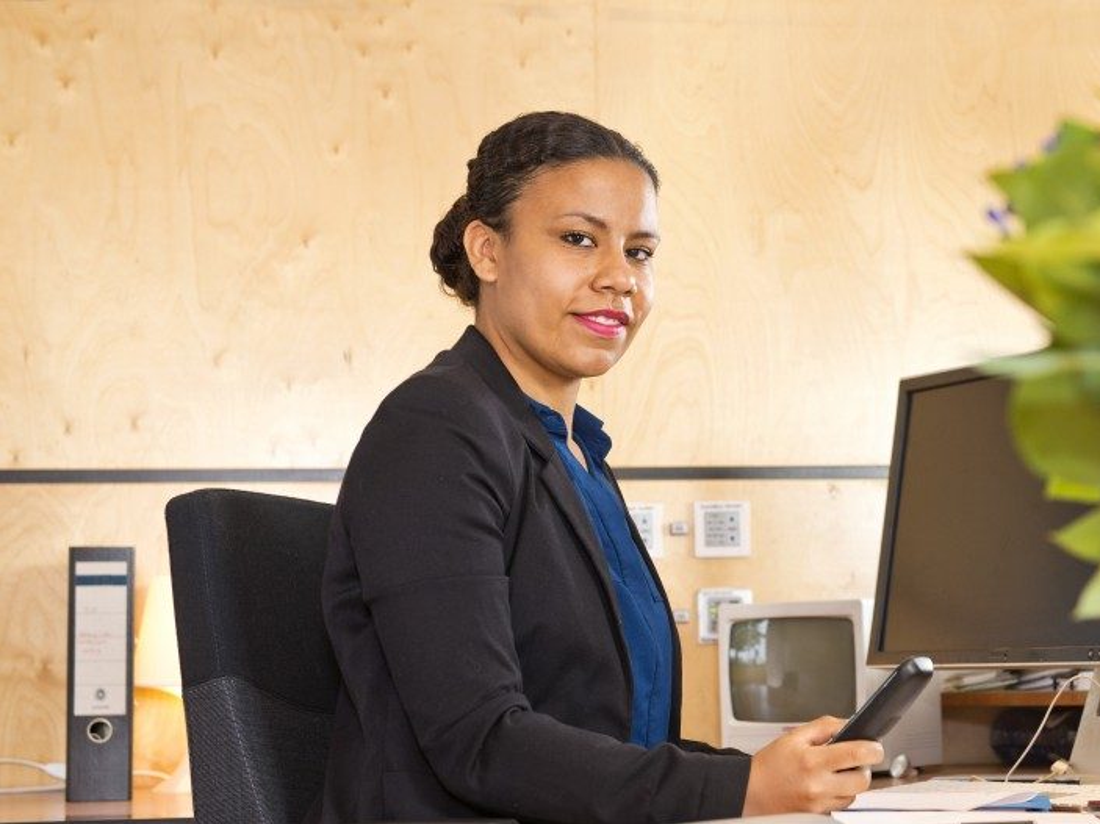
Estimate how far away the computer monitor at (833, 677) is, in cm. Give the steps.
Endpoints: (719, 687), (941, 687)
Physical size ≈ 37.1 cm
Apparent size = 941 − 719 = 222 px
Focal length ≈ 1790 px
Distance from the camera = focal length × physical size ÷ apparent size = 1790 × 37.1 ÷ 222 = 299.1 cm
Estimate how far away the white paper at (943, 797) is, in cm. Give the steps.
Endpoints: (858, 797), (1031, 796)
Physical size ≈ 17.5 cm
Apparent size = √((1031 − 858)² + (797 − 796)²) = 173 px
Distance from the camera = focal length × physical size ÷ apparent size = 1790 × 17.5 ÷ 173 = 181.1 cm
